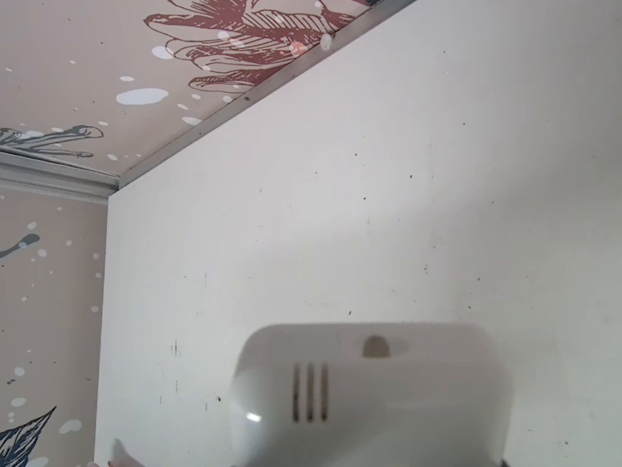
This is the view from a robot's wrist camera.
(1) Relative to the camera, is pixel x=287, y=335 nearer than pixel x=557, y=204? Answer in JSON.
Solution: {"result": true}
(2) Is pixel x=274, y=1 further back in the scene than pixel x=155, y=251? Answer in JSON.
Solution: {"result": false}
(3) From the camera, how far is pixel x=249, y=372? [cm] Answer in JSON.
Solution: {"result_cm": 7.4}
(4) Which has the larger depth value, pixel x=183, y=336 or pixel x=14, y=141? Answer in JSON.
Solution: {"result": "pixel x=14, y=141"}
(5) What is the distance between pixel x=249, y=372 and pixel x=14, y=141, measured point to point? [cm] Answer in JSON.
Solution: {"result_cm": 67.0}
